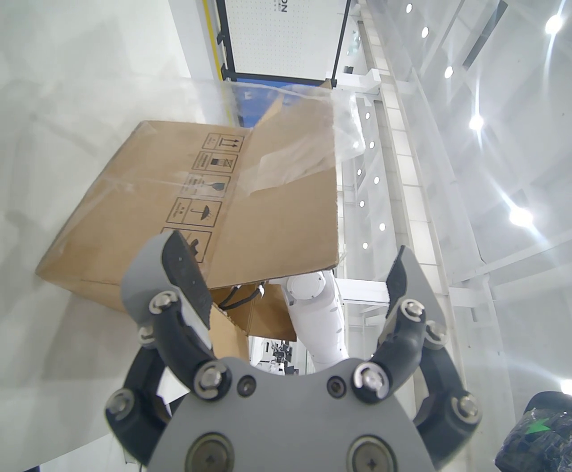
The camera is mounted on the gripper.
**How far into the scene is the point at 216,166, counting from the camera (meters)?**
0.25

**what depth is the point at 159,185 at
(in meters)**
0.24

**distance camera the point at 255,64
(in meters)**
2.04

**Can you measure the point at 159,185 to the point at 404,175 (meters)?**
6.93

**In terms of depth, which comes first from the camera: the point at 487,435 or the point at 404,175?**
point at 487,435

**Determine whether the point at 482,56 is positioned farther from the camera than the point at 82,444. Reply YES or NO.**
YES

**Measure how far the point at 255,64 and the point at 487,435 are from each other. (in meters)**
7.35

